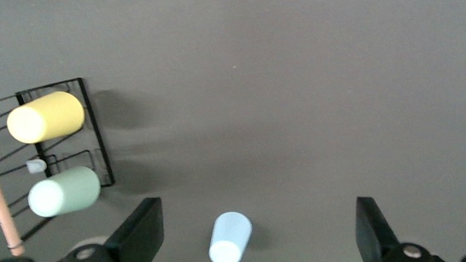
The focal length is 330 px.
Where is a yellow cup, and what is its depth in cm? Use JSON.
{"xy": [55, 114], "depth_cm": 51.5}
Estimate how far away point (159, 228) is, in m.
0.147
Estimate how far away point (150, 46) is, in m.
0.607
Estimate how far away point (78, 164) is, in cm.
66.7
